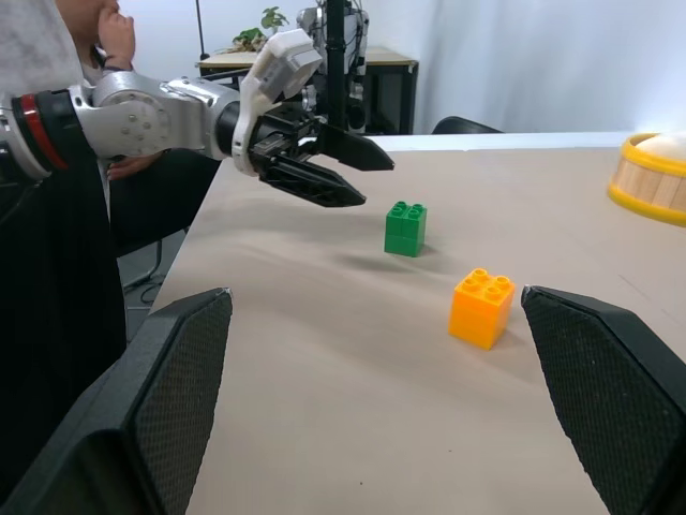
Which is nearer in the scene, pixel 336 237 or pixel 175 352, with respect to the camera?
pixel 175 352

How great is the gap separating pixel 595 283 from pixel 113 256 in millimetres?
795

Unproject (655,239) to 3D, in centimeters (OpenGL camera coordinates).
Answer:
(32.0, 1.6, -42.6)

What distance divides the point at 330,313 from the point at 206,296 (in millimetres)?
228

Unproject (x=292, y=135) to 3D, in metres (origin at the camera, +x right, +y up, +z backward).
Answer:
(-0.037, 0.097, -0.342)

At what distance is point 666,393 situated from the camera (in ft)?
0.20

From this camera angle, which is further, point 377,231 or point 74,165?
point 377,231

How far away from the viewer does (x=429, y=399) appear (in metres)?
0.24

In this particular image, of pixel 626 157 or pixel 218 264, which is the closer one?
pixel 218 264

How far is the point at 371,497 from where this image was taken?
0.631ft

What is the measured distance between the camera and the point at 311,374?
258 mm

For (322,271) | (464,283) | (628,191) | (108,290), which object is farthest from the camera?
(108,290)

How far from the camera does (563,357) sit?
85 mm

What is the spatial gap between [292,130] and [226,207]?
175mm

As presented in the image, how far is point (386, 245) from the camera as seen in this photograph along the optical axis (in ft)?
1.27

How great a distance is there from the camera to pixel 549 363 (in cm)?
9.1

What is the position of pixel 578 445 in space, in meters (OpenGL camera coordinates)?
(0.045, -0.036, -0.079)

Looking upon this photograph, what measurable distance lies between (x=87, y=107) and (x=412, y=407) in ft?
1.02

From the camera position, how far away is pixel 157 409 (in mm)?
61

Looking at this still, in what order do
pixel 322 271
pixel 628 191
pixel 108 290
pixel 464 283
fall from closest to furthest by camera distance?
pixel 464 283 < pixel 322 271 < pixel 628 191 < pixel 108 290

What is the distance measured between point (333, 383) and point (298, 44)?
234mm

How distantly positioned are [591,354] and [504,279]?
0.701 ft

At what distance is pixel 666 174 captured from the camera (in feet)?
1.50
